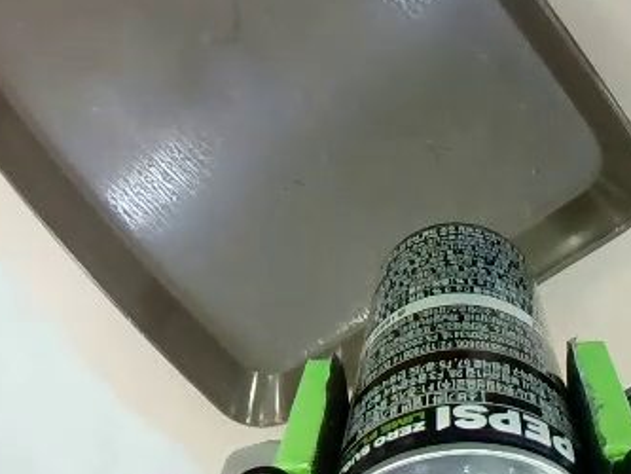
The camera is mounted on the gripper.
Distance from the spot at pixel <550, 165> to the spot at pixel <247, 80>, in inches?
6.1 in

The spot at pixel <419, 260> and the spot at pixel <630, 463>: distance, in inches?
3.2 in

How far away from the viewer does the spot at pixel <609, 6> sit, in inches?
10.9 in

I'd like to know the distance between the spot at pixel <609, 397> and the spot at pixel <605, 148>. (in inches)
8.8 in

Is the spot at pixel <605, 148> in front of the spot at pixel <630, 463>, as seen from the camera? Answer yes or no.
no

Compute the depth of the spot at pixel <550, 165> in camera coordinates. (in inches)
12.5 in

The spot at pixel <247, 80> — depth, in inches?
13.1 in

